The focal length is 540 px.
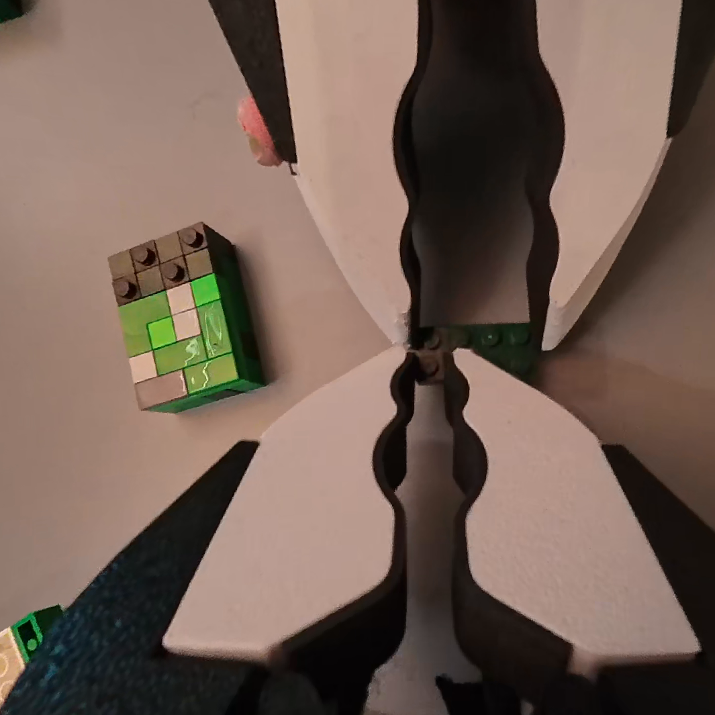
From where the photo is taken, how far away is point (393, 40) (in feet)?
0.346

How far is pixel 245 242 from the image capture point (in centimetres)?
18.3

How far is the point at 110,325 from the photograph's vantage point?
0.191m

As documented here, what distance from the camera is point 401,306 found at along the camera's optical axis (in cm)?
13.2

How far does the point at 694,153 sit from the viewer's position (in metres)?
0.146

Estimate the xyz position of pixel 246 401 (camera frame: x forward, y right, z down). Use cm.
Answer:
(17.3, -3.3, 1.5)

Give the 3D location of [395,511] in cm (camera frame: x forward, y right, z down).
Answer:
(8.0, 0.6, 2.4)

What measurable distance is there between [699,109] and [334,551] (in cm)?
15.8

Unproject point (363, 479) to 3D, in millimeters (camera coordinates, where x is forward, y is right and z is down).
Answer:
(87, 1, 20)

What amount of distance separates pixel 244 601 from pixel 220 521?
0.015 m

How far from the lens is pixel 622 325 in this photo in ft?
0.473

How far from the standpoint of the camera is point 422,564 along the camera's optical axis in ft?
0.488

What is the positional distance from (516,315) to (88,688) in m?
0.129

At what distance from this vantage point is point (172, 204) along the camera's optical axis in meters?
0.192

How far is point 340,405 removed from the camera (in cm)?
10.6
